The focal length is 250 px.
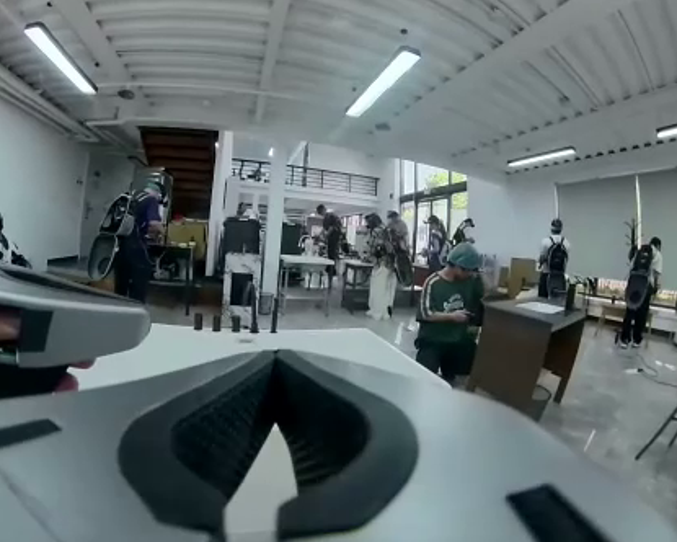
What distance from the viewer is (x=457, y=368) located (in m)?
2.05

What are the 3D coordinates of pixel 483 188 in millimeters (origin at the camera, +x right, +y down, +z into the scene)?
(3677, -1888, 5765)

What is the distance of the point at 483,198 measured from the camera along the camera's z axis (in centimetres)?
583.8

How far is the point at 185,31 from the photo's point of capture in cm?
128.0

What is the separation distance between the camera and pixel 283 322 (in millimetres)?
3167

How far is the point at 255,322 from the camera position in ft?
4.21

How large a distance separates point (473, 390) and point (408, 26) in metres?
2.81

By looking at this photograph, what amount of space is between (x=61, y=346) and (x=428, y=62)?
3.01 meters

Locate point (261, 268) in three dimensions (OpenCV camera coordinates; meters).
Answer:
(-1.064, -0.017, 3.350)

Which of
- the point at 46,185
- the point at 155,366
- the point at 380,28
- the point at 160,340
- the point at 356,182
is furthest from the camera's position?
the point at 356,182

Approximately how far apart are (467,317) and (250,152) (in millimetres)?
4278

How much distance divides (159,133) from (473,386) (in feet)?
16.46

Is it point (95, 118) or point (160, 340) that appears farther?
point (95, 118)

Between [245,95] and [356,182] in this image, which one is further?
[356,182]

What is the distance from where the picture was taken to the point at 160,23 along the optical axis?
1096 mm

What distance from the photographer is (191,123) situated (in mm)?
2672

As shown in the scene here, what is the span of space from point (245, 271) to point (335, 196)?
2.88 meters

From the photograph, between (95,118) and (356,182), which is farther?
(356,182)

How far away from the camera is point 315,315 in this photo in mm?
3579

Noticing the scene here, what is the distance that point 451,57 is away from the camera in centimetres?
186.7

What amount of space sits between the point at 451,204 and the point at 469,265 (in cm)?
498.0

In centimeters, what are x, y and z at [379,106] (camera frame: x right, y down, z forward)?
(63.6, -211.1, 287.5)

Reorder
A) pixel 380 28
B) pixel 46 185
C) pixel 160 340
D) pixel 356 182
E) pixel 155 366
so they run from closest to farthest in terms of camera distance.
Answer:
pixel 155 366 < pixel 160 340 < pixel 380 28 < pixel 46 185 < pixel 356 182
